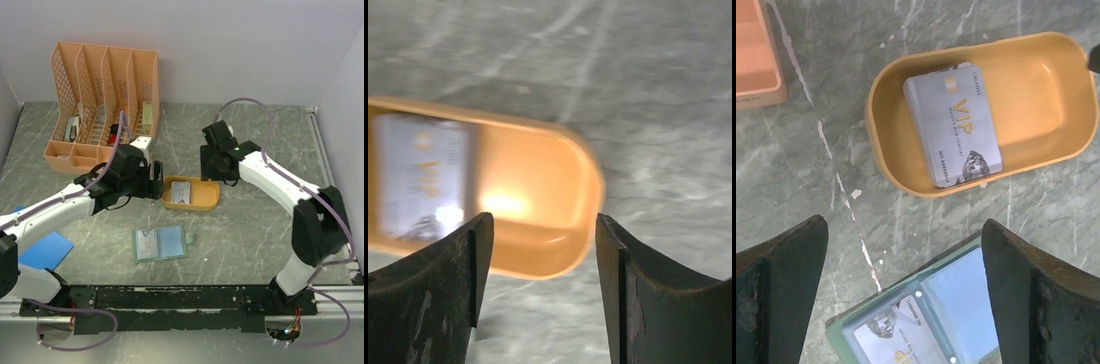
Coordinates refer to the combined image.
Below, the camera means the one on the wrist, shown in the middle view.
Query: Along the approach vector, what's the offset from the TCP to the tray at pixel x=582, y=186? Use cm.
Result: around 7.2 centimeters
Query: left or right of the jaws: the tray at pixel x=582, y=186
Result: right
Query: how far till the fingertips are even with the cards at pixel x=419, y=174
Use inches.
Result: around 2.5 inches
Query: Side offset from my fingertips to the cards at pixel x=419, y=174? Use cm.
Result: 8.7 centimeters to the left
